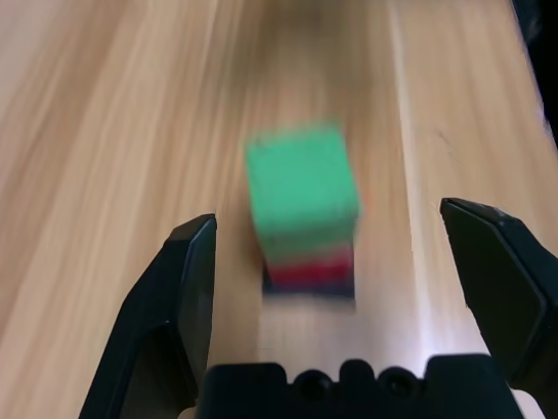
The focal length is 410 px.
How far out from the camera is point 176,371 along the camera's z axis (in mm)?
84

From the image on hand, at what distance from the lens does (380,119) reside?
0.270 meters

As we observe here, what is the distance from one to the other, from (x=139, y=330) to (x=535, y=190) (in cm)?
24.2

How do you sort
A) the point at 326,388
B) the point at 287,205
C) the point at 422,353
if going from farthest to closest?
the point at 422,353 → the point at 287,205 → the point at 326,388

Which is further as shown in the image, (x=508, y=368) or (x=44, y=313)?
(x=44, y=313)

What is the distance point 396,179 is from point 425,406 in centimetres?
20.4

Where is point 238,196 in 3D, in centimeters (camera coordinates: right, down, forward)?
(-2.6, -0.8, 25.3)

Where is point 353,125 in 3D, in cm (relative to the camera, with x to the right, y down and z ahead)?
(5.0, -5.6, 26.9)

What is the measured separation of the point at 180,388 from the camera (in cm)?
8.7

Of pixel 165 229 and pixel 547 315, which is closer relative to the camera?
pixel 547 315

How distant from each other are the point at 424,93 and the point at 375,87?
3.3cm

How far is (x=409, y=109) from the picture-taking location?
0.889 feet

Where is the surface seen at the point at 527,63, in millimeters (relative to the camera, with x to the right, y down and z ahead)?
(174, -103, 280)

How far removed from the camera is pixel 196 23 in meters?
0.326

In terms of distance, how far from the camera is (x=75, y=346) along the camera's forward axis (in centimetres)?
21.7

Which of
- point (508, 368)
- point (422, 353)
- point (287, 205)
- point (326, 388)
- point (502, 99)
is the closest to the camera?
point (326, 388)

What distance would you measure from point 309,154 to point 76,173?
17.8cm

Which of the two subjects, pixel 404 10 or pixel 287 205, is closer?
pixel 287 205

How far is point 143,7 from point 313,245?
0.276 meters

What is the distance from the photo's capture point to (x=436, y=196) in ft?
0.789

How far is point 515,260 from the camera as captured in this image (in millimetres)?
86

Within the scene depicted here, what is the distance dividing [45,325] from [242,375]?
205mm

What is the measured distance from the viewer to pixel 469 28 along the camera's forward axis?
0.299 metres
